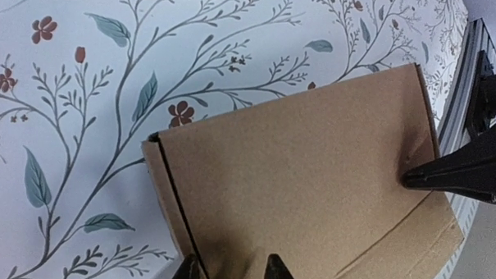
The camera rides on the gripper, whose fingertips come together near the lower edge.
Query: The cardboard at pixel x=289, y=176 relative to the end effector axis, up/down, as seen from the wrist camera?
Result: Up 0.7 in.
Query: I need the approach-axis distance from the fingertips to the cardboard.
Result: 1.3 in.
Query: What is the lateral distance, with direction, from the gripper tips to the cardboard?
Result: Right 0.9 in.
